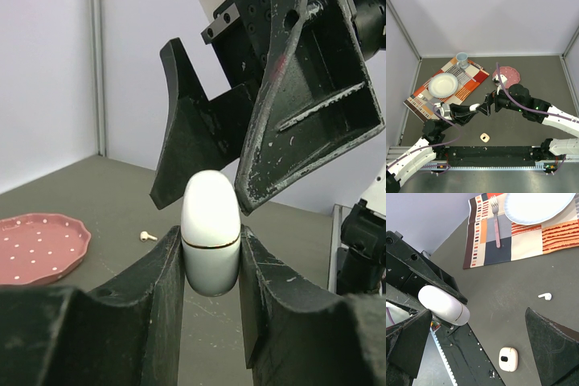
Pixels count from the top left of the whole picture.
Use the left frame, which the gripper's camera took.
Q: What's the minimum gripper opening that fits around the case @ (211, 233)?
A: 2.1 cm
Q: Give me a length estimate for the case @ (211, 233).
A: 4.9 cm
